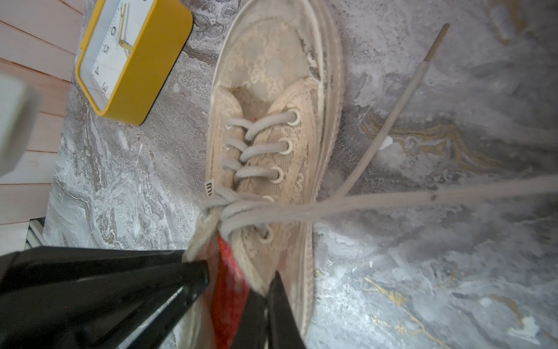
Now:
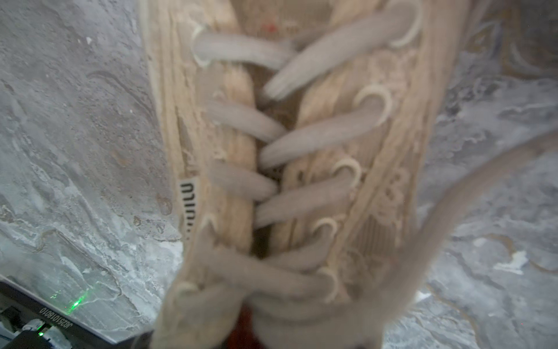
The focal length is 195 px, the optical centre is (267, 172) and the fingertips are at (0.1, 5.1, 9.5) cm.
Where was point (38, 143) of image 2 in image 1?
[154, 188]
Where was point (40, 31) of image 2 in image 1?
[182, 128]
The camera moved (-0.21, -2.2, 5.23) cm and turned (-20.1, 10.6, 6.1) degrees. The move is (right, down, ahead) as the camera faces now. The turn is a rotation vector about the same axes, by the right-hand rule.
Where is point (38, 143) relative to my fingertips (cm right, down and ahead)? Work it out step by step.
Same point in image 1: (154, 188)
Lens distortion: small
With the camera's turn undone = (154, 188) rotated by (20.1, -10.6, -6.1) degrees = (94, 132)
Disparity in x = 94 - 38 = 56 px
Pixels from centre = 94 - 267 = -173 px
Depth = (focal length * move right - pixels from centre * move ahead) / disparity = (195 * (-0.21) - (-173) * 5.23) / 56 = (-40.95 - (-904.79)) / 56 = 863.84 / 56 = 15.4 cm
Right of the camera ~ -18.2 cm
Down from the camera ~ -2.1 cm
From the fingertips = (right, down, depth) - fingertips = (-18.2, -2.1, 15.4) - (0.1, 5.1, 9.5) = (-18.3, -7.2, 5.9) cm
Is that point where the fingertips would close? no
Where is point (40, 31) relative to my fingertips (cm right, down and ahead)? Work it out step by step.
Same point in image 1: (182, 128)
Lens distortion: small
With the camera's turn undone = (182, 128) rotated by (20.1, -10.6, -6.1) degrees = (105, 50)
Disparity in x = 105 - 40 = 65 px
Pixels from centre = 105 - 267 = -162 px
Depth = (focal length * move right - pixels from centre * move ahead) / disparity = (195 * (-0.21) - (-162) * 5.23) / 65 = (-40.95 - (-847.26)) / 65 = 806.31 / 65 = 12.4 cm
Right of the camera ~ -14.5 cm
Down from the camera ~ -8.4 cm
From the fingertips = (right, down, depth) - fingertips = (-14.5, -8.4, 12.4) - (0.1, 5.1, 9.5) = (-14.6, -13.5, 2.9) cm
Is that point where the fingertips would close? no
